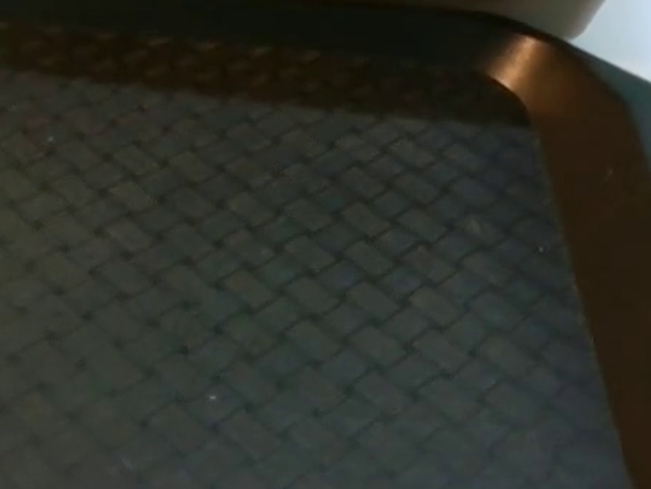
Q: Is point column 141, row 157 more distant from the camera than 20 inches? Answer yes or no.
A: No
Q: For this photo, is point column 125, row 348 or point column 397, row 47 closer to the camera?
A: Point column 125, row 348
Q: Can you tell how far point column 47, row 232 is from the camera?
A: 12.6 inches
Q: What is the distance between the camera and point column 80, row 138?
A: 13.7 inches
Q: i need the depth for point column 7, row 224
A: 12.6 inches
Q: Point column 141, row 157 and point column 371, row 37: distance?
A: 3.3 inches
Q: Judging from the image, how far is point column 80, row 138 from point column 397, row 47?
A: 4.0 inches
